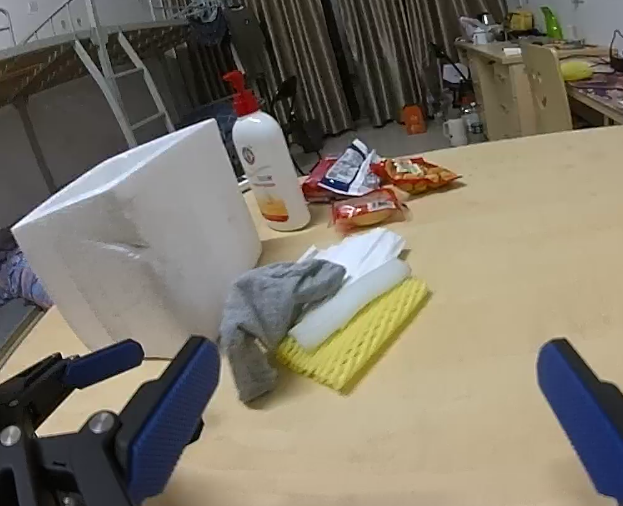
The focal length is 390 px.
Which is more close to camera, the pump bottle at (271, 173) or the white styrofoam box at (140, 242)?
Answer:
The white styrofoam box is closest.
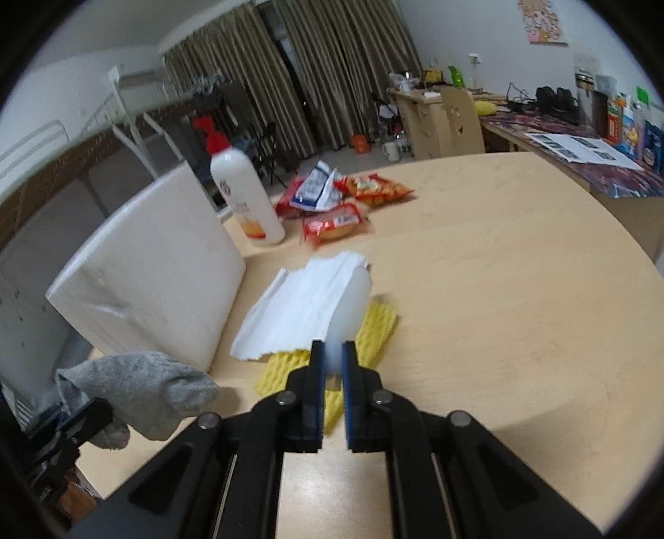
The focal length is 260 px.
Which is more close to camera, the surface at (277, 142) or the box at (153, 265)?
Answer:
The box at (153, 265) is closest.
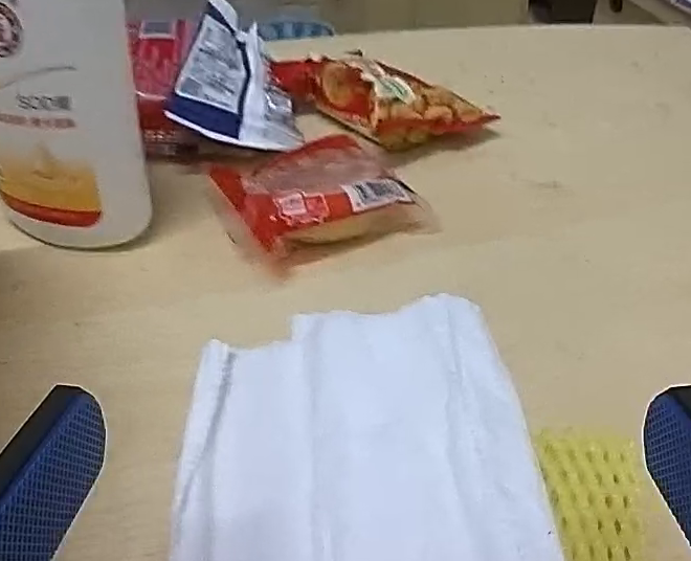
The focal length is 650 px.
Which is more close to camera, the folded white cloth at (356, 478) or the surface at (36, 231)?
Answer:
The folded white cloth at (356, 478) is closest.
